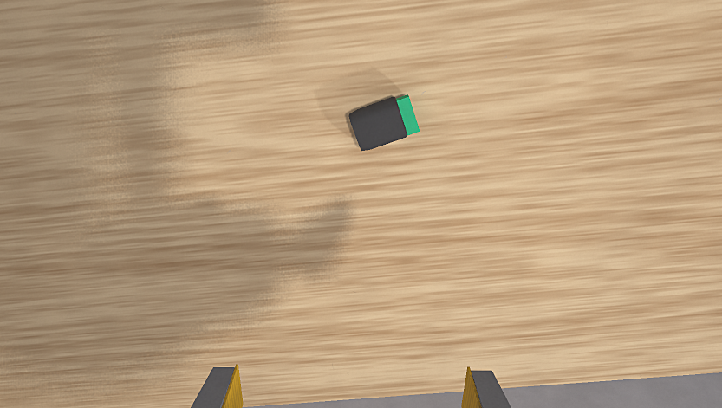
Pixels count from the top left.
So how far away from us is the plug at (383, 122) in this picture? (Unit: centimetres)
Approx. 29.4 cm.

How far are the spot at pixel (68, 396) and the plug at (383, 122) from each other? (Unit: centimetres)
Approx. 38.5 cm.

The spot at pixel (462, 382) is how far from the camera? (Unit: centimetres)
Approx. 40.4 cm.

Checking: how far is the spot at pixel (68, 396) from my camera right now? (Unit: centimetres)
Approx. 41.7 cm.

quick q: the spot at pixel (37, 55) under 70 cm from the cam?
Yep.

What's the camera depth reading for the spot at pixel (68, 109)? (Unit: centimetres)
Approx. 31.2 cm.

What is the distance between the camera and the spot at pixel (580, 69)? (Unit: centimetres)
Approx. 29.8 cm.

